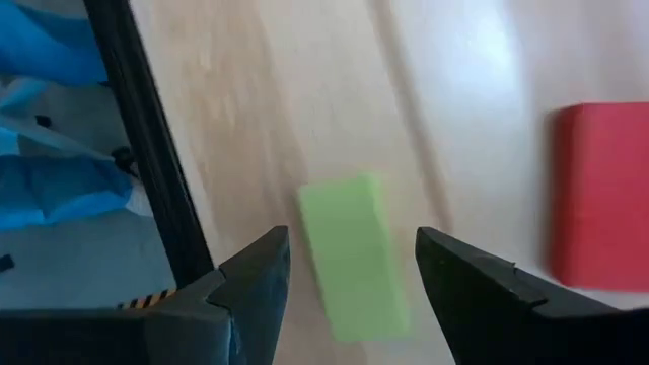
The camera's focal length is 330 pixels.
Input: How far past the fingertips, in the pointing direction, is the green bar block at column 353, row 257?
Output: roughly 12 mm
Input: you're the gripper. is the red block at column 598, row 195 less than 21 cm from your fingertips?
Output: yes
